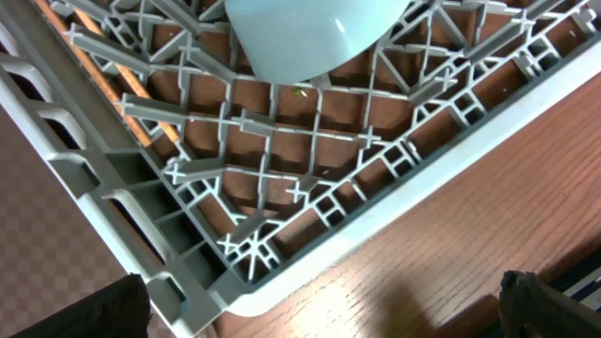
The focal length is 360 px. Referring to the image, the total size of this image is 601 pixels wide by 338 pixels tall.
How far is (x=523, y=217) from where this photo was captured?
0.281m

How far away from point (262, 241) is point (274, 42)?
159mm

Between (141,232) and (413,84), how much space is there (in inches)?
9.10

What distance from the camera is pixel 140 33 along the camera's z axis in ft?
0.962

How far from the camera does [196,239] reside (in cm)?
29.5

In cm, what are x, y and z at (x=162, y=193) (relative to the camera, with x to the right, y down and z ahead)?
(-11.3, 2.0, 29.6)

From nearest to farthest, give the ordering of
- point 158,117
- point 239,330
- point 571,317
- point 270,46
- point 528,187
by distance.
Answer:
point 571,317
point 270,46
point 158,117
point 528,187
point 239,330

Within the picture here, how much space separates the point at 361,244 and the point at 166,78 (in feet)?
0.707

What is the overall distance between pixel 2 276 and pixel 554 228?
490 mm

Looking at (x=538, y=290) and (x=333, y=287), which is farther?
(x=333, y=287)

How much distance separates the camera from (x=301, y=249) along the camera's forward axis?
0.960 feet

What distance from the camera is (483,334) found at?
11.28 inches

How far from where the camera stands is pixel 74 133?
25.2cm

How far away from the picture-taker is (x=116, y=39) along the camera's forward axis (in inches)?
11.88

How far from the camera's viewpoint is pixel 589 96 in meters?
0.269

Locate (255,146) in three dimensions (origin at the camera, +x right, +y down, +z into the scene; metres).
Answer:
(-0.037, -0.019, 0.299)

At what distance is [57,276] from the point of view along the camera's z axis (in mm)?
332

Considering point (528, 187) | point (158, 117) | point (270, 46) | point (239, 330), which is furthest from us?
point (239, 330)

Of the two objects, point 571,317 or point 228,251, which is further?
point 228,251

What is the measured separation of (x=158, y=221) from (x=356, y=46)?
0.182 meters

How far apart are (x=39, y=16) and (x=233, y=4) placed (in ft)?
0.656

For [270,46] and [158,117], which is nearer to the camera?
[270,46]

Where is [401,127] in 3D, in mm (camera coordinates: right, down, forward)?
(81, -33, 283)
